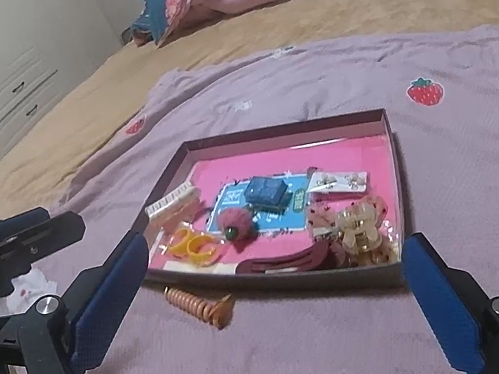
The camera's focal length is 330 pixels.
Q: If I'm looking through this camera, how far away is the pink fuzzy ball? I need it in cm. Format: JSON
A: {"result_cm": 34.1}
Q: Give me the width of the pink fuzzy ball, please. I need it in cm. Format: JSON
A: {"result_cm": 3.7}
Q: Could you work out the distance between the tan bedspread seen at x=33, y=175 and the pink fuzzy ball seen at x=234, y=221? I need it in cm. Format: JSON
A: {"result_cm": 77.3}
Q: Find the depth of the tan bedspread. I need it in cm. Format: JSON
A: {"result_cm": 76.3}
